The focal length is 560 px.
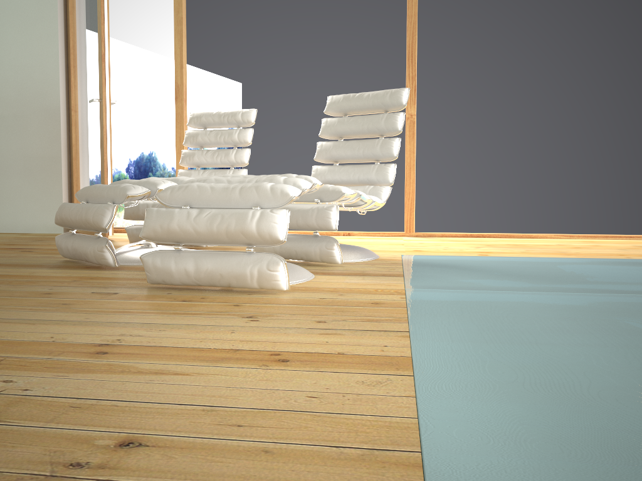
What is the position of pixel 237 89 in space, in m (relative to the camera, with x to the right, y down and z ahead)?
(-0.68, -1.10, 4.52)

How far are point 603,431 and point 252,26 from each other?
421cm

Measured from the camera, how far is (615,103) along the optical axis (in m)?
4.15

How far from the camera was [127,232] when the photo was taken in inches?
139

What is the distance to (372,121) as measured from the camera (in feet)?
10.7

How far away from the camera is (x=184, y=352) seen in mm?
1261

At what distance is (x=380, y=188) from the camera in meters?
3.07

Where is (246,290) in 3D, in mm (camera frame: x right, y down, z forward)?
(-275, 244, 2041)

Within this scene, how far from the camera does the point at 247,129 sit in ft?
13.3

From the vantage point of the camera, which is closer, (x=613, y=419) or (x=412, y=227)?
(x=613, y=419)

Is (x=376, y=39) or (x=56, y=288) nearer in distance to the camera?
(x=56, y=288)

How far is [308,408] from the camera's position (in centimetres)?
94

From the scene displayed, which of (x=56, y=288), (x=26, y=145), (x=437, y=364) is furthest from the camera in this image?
(x=26, y=145)

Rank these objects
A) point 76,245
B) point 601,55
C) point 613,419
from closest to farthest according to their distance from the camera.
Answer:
point 613,419 → point 76,245 → point 601,55

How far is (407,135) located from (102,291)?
2.91 metres

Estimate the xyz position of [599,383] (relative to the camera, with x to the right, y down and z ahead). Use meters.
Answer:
(0.53, 0.31, 1.06)

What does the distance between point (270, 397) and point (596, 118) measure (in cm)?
400

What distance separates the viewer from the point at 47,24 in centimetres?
454

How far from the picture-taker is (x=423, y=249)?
136 inches

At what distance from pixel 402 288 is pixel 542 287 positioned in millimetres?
532

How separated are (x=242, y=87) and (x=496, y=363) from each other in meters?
3.75

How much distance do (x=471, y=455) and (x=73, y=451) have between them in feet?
1.83
